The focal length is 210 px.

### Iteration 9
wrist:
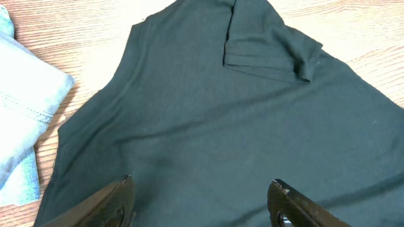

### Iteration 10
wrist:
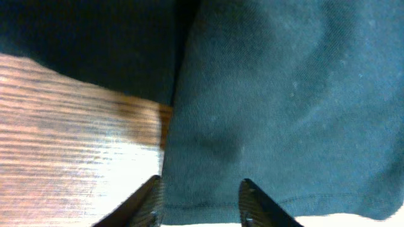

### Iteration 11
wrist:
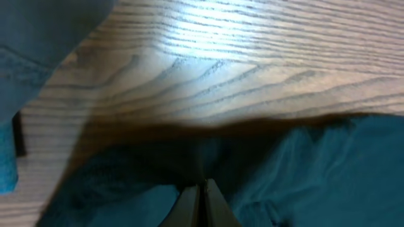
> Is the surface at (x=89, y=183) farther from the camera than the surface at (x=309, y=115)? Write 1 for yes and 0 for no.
0
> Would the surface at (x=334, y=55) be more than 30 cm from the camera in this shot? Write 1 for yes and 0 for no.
0
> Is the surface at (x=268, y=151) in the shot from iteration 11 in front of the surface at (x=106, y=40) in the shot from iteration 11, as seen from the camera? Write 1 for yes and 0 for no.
0
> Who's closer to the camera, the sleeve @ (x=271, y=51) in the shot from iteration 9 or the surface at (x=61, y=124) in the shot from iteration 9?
The surface at (x=61, y=124) in the shot from iteration 9 is closer.
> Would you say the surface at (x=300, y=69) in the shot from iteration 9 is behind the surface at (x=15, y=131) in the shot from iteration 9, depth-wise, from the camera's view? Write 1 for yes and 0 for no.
1
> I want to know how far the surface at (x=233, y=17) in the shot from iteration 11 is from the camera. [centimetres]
I'd say 14.7 cm.
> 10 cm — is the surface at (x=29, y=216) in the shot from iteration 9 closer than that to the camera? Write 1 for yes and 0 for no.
0
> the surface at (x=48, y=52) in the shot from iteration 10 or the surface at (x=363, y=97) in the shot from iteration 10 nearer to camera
The surface at (x=48, y=52) in the shot from iteration 10 is closest.
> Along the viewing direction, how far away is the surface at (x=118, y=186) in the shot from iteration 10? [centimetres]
About 11.7 cm.
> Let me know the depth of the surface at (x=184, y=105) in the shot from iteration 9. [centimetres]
29.8 cm from the camera.
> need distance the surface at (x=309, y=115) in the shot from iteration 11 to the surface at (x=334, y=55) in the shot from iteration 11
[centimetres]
Somewhere around 5.6 cm.
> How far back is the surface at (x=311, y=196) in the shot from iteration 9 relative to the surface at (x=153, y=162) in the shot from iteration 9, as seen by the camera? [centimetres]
Around 5.6 cm deeper.
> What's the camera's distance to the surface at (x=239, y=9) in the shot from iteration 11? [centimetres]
Its depth is about 14.6 cm.
